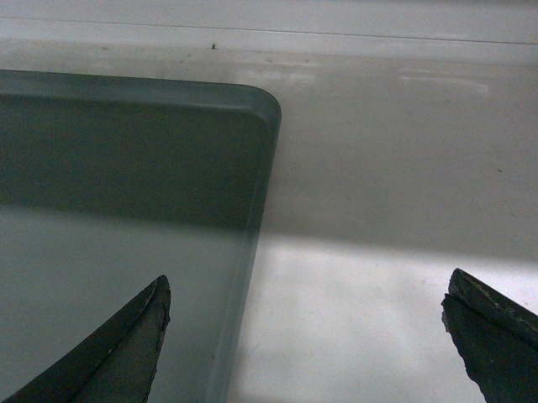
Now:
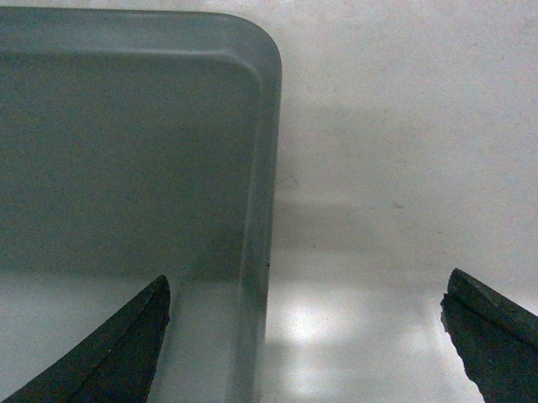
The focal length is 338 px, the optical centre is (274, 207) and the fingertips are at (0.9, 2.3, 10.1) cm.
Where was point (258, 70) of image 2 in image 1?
[267, 119]
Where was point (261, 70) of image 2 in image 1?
[269, 119]
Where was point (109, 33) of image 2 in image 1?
[179, 93]
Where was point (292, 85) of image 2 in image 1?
[288, 128]
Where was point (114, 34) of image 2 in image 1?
[182, 94]
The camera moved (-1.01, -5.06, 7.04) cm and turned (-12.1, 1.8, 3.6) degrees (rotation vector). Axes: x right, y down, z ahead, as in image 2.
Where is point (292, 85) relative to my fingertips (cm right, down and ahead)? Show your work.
In image 1: (288, 128)
Lens distortion: small
Corrected for the turn = (288, 128) rotated by (12.1, -1.8, -3.6) degrees = (270, 47)
Disparity in y = 47 - 85 = -38 px
Pixels from centre = 47 - 207 = -160 px
Depth = (focal length · move down - pixels from centre · move ahead) / disparity = (338 · (-5.06) - (-160) · 7.04) / (-38) = (-1710.28 - (-1126.4)) / (-38) = -583.88 / (-38) = 15.4 cm
Right of the camera = (x - centre x) · depth / focal length = (292 - 274) · 15.4 / 338 = 0.8 cm
Down from the camera = (y - centre y) · depth / focal length = (85 - 207) · 15.4 / 338 = -5.6 cm
Offset = (right, down, depth) - fingertips = (0.8, -5.6, 15.4) - (0.9, 2.3, 10.1) = (-0.1, -7.9, 5.3) cm
Between the fingers? no
